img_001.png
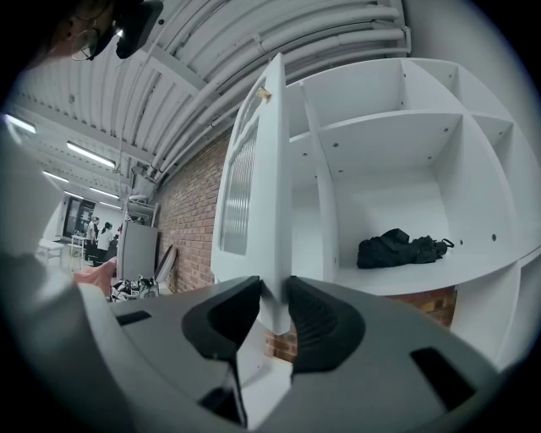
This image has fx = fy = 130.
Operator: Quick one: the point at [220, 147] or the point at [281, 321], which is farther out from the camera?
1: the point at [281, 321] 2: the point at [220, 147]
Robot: 2
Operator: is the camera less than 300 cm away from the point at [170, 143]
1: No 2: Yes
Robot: 2
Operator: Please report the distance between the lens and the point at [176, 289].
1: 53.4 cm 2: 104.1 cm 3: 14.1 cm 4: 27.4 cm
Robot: 2
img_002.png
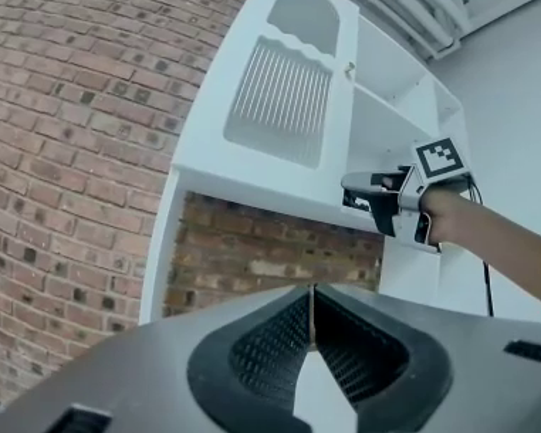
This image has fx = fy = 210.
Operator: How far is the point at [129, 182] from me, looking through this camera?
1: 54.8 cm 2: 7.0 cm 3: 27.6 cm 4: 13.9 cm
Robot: 1
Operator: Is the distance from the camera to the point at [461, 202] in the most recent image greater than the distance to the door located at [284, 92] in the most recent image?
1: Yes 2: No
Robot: 2
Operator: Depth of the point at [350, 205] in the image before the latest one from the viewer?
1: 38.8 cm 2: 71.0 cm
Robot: 1
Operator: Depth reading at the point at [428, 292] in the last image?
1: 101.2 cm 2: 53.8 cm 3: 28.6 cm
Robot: 2
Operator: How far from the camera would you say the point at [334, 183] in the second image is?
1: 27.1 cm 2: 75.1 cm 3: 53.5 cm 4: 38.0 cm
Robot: 4
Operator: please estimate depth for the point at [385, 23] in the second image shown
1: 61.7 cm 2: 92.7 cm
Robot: 2
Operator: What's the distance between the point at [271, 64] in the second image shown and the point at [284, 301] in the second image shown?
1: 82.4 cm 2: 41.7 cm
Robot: 2
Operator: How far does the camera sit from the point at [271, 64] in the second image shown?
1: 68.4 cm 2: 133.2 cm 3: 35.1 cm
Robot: 3
